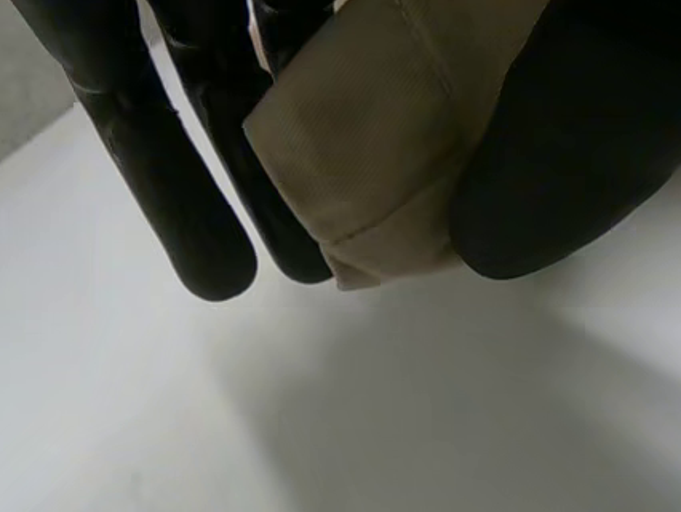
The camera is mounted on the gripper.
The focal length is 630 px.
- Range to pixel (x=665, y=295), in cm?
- 15.6 cm.
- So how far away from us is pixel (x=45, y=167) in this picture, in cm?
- 53.9 cm.
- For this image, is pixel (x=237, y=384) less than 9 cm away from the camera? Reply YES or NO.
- NO.
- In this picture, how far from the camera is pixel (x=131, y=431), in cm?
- 20.8 cm.
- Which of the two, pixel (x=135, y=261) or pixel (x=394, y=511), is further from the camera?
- Pixel (x=135, y=261).
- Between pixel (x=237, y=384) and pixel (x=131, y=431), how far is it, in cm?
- 4.0 cm.
